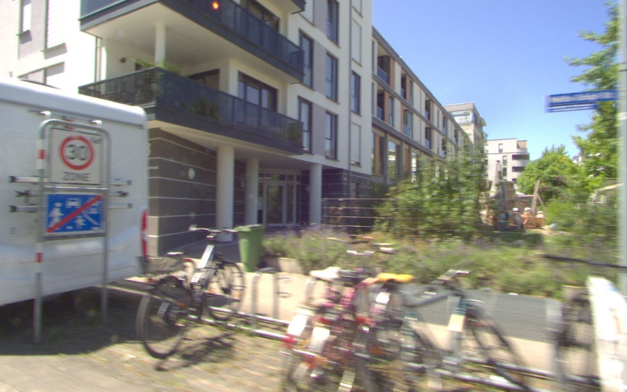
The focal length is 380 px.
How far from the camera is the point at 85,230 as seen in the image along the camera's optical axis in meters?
4.37

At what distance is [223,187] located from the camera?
12917 millimetres

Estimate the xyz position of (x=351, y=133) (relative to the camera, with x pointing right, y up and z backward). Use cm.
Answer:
(209, 328, -2101)

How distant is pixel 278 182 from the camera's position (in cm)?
2055

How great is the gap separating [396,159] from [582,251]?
26.6 metres

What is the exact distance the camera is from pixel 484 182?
314 inches

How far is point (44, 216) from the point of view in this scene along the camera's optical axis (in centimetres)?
400

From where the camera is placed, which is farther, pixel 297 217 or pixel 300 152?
pixel 297 217

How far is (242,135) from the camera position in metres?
12.0

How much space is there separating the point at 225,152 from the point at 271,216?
9802 millimetres

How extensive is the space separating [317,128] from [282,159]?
2452mm

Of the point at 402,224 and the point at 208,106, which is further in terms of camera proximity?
the point at 208,106

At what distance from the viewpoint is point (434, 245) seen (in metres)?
7.35

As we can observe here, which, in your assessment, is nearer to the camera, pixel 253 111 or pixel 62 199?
pixel 62 199

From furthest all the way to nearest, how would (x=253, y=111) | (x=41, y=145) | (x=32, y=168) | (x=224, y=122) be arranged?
(x=253, y=111) > (x=224, y=122) > (x=32, y=168) > (x=41, y=145)

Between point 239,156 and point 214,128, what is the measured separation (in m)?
4.77

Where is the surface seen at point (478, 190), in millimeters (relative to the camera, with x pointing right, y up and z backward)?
(3570, 120, -8288)

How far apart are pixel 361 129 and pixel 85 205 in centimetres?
1906

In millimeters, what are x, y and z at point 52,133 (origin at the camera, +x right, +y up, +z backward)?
(-2778, 638, -4032)

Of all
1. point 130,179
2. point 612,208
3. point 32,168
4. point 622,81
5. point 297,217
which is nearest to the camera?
point 32,168

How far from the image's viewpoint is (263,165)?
61.8 feet

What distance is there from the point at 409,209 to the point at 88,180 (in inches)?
241

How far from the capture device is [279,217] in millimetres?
22171
